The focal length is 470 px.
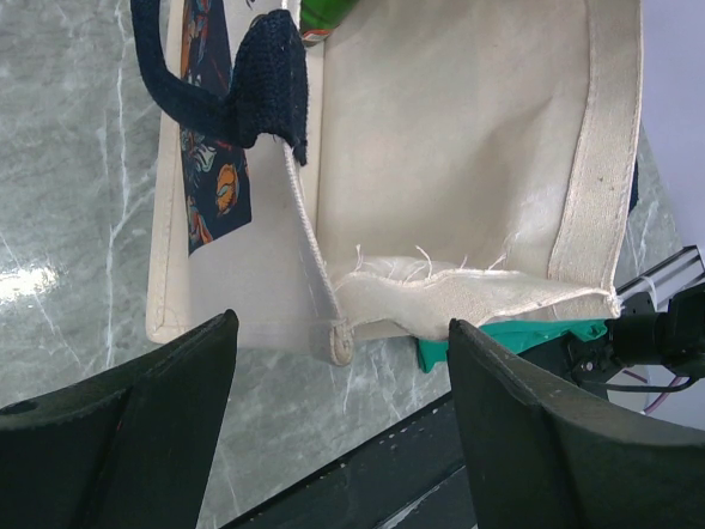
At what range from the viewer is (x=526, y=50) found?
278mm

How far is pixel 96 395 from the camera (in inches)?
3.26

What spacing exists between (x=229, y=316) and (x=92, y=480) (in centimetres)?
7.5

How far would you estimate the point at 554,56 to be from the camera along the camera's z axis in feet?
0.862

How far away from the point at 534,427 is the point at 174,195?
12.81 inches

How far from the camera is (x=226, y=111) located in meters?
0.134

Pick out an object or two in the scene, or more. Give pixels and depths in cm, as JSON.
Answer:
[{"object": "strap", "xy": [235, 96], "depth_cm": 13.0}]

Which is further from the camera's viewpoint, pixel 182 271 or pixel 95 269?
pixel 182 271

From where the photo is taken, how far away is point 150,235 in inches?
13.30

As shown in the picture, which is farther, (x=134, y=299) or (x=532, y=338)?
(x=532, y=338)

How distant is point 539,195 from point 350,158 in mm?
181

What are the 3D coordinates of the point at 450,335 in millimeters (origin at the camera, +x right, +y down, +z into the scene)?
(31, 23, 148)

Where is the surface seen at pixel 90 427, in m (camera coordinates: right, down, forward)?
(-0.040, 0.025, 0.071)

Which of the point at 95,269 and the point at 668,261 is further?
the point at 668,261

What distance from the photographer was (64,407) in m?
0.076

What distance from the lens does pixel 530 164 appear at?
0.254 meters

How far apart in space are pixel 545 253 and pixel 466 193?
0.248 ft

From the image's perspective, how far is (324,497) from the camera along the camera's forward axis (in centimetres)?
36.9
